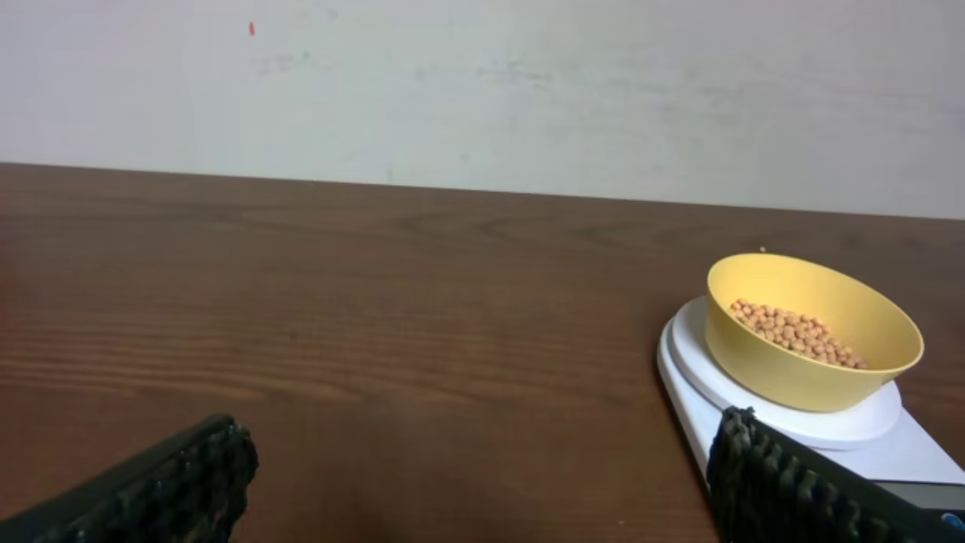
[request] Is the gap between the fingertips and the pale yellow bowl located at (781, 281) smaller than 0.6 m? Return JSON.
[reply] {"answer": true}
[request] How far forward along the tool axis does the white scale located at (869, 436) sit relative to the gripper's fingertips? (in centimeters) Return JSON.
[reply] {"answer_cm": 13.5}
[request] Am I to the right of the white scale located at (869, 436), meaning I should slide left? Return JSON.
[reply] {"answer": false}
